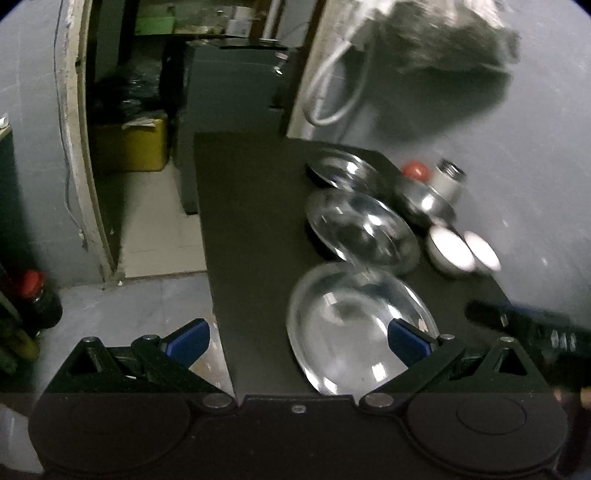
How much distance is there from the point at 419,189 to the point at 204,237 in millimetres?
398

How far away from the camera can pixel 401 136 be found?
62.2cm

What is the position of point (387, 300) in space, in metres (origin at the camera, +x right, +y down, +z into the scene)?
(0.102, 0.052, 0.297)

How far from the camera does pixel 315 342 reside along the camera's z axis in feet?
0.825

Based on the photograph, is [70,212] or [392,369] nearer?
[392,369]

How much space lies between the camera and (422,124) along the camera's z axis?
55.5 cm

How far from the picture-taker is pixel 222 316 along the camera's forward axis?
0.839 ft

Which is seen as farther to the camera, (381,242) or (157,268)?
(157,268)

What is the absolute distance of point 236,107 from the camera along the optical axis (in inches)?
40.38

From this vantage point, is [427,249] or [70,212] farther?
[70,212]

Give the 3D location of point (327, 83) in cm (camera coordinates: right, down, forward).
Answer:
(9.3, -53.1, 73.4)

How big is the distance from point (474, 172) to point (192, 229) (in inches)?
49.09

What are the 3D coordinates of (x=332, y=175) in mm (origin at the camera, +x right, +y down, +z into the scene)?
(67, -149, 505)

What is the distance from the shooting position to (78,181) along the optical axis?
2.109ft

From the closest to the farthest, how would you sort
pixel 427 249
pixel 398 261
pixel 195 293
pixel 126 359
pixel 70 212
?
pixel 126 359 < pixel 398 261 < pixel 427 249 < pixel 70 212 < pixel 195 293

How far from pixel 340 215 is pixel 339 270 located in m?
0.137

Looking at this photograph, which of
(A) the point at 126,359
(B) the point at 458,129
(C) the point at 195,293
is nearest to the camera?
(A) the point at 126,359

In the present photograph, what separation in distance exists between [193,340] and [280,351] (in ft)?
0.467

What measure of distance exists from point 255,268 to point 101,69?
1759 mm

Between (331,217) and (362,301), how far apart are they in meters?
0.151

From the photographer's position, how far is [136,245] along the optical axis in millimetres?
1162

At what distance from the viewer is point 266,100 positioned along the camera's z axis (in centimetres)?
104.4

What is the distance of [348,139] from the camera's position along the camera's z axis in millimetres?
830
